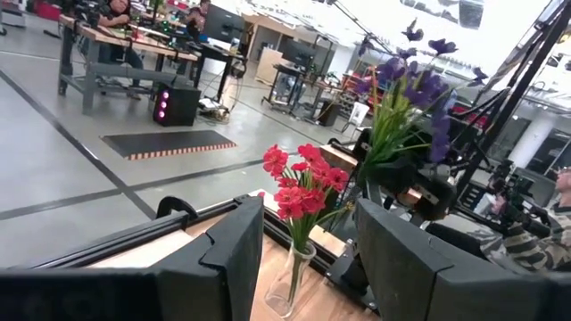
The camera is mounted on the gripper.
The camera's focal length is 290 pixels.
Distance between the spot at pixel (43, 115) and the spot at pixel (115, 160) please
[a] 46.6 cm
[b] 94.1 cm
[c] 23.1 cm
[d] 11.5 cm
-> [b] 94.1 cm
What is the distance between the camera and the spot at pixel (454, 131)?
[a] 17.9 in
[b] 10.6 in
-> [a] 17.9 in
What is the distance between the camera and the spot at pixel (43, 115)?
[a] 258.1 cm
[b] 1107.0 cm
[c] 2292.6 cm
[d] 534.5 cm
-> [a] 258.1 cm
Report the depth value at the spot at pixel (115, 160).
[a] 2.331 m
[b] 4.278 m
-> [a] 2.331 m
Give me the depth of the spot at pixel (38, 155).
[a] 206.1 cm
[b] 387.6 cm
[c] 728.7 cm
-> [a] 206.1 cm
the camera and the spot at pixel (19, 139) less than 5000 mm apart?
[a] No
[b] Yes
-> [b] Yes
